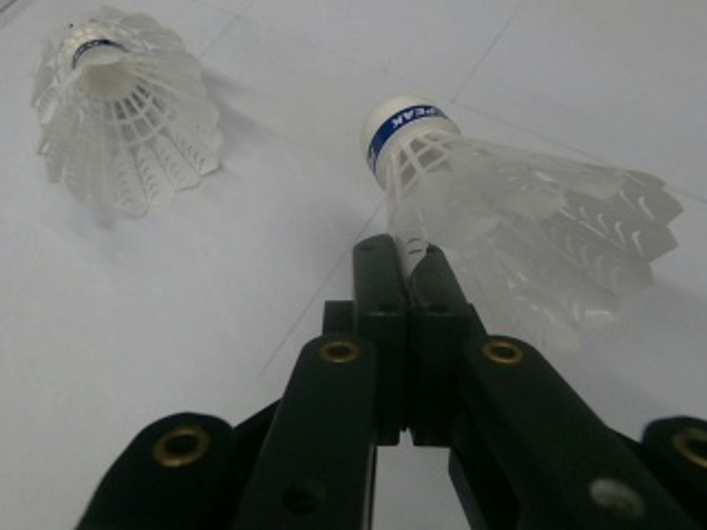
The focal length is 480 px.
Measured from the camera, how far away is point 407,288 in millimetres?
90

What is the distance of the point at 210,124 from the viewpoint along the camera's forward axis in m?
0.20

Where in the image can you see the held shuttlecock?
[504,208]

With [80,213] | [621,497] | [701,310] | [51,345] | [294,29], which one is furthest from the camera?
[294,29]

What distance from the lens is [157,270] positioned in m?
0.19

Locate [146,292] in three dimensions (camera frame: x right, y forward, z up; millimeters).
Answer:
(-79, 183, -11)

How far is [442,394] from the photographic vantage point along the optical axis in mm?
80

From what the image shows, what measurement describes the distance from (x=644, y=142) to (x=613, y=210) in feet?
0.24

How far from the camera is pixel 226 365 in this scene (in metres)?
0.17

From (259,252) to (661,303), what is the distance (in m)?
0.14

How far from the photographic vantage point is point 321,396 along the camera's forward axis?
6.4 centimetres

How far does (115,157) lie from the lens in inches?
8.25

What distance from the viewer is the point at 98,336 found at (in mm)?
178

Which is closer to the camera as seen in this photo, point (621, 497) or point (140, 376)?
point (621, 497)

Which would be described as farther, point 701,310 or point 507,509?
point 701,310

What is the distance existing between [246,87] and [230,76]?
0.037 ft

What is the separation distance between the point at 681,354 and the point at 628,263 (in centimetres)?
4.1

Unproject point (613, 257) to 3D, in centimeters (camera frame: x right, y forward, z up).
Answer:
(7.4, 13.6, 0.2)
